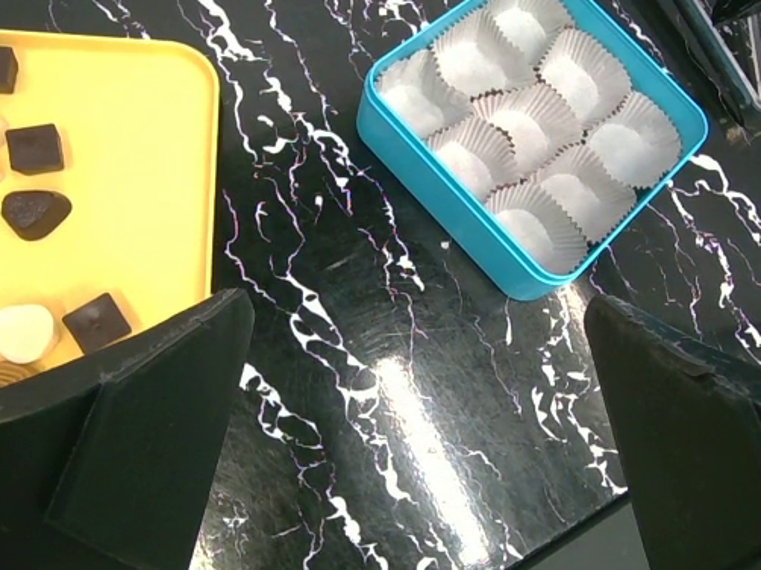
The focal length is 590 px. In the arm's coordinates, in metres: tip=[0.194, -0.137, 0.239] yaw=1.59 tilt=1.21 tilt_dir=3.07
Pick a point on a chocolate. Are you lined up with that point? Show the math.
Chocolate: pixel (35, 149)
Where the gripper would land if it went straight down: (340, 381)
Offset right in the image ≈ -0.189 m
Offset up in the image ≈ 0.127 m
Image right, in the arm's axes = (cos(yaw), sin(yaw)) = (cos(1.59), sin(1.59)) = (-0.019, 1.000)
Image up, in the arm's axes = (-sin(yaw), cos(yaw)) = (-1.000, -0.019)
Move = offset right × image right + offset up × image up = -0.189 × (-0.019, 1.000) + 0.127 × (-1.000, -0.019) = (-0.123, -0.191) m
Goal = tip + move = (0.194, -0.137) + (-0.123, -0.191) = (0.071, -0.328) m
Distance to move = √((-0.123)² + (-0.191)²) = 0.227 m
Lined up (within 0.02 m)? 0.227 ≥ 0.02, so no
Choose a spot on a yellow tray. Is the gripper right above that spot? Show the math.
Yellow tray: pixel (132, 103)
Where the gripper would land if it went straight down: (340, 381)
Offset right in the image ≈ -0.146 m
Offset up in the image ≈ 0.172 m
Image right, in the arm's axes = (cos(yaw), sin(yaw)) = (cos(1.59), sin(1.59)) = (-0.019, 1.000)
Image up, in the arm's axes = (-sin(yaw), cos(yaw)) = (-1.000, -0.019)
Move = offset right × image right + offset up × image up = -0.146 × (-0.019, 1.000) + 0.172 × (-1.000, -0.019) = (-0.169, -0.149) m
Goal = tip + move = (0.194, -0.137) + (-0.169, -0.149) = (0.025, -0.286) m
Distance to move = √((-0.169)² + (-0.149)²) = 0.225 m
Lined up (within 0.02 m)? 0.225 ≥ 0.02, so no
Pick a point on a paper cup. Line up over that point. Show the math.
Paper cup: pixel (578, 67)
Where the gripper would land if it went straight down: (340, 381)
Offset right in the image ≈ 0.164 m
Offset up in the image ≈ 0.233 m
Image right, in the arm's axes = (cos(yaw), sin(yaw)) = (cos(1.59), sin(1.59)) = (-0.019, 1.000)
Image up, in the arm's axes = (-sin(yaw), cos(yaw)) = (-1.000, -0.019)
Move = offset right × image right + offset up × image up = 0.164 × (-0.019, 1.000) + 0.233 × (-1.000, -0.019) = (-0.236, 0.160) m
Goal = tip + move = (0.194, -0.137) + (-0.236, 0.160) = (-0.042, 0.023) m
Distance to move = √((-0.236)² + 0.160²) = 0.285 m
Lined up before the move (within 0.02 m)? 0.285 ≥ 0.02, so no
